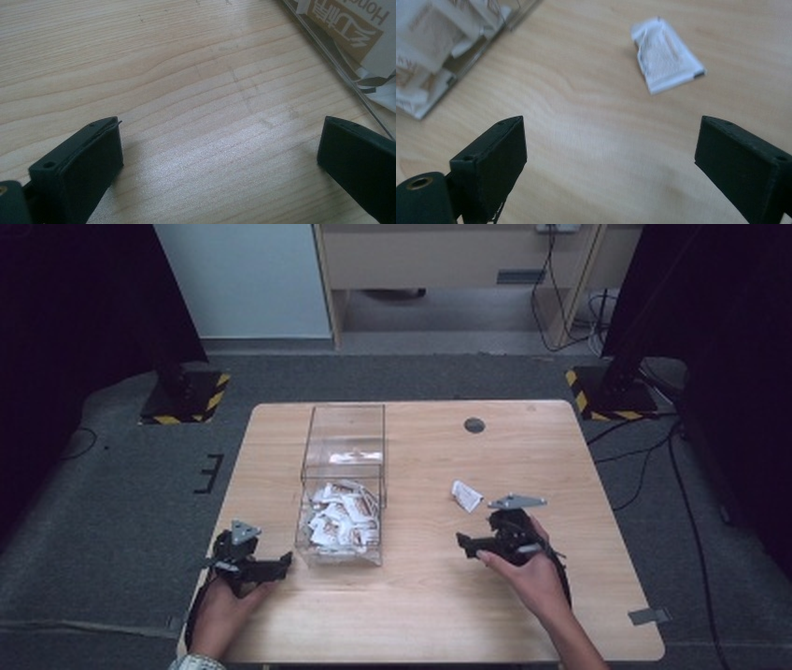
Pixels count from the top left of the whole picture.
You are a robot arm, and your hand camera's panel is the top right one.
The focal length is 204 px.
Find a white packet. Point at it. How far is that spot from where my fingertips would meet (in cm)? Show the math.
Where the fingertips would meet: pixel (610, 123), depth ≈ 11.2 cm
White packet: pixel (666, 55), depth ≈ 17.4 cm
Forward = object depth - fingertip depth = 17.4 - 11.2 = 6.2 cm
Right of the fingertips ≈ 5.4 cm
Down from the fingertips ≈ -5.5 cm
Distance = sqrt(forward^2 + right^2 + down^2) = sqrt(6.2^2 + 5.4^2 + (-5.5)^2) = 9.9 cm
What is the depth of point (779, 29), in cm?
17.8
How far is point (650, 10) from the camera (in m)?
0.213
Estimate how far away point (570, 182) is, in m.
0.145
